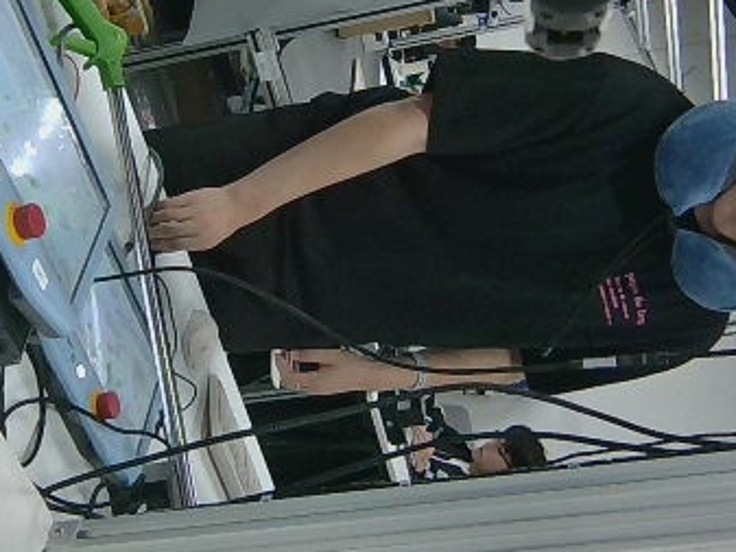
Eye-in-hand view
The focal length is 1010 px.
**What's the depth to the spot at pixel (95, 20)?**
roughly 3.7 ft

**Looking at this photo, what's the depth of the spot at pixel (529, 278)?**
roughly 4.8 ft

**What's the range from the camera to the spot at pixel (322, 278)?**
roughly 4.9 ft

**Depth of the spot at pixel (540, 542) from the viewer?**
roughly 2.5 ft

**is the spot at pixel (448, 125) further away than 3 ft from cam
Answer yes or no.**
yes

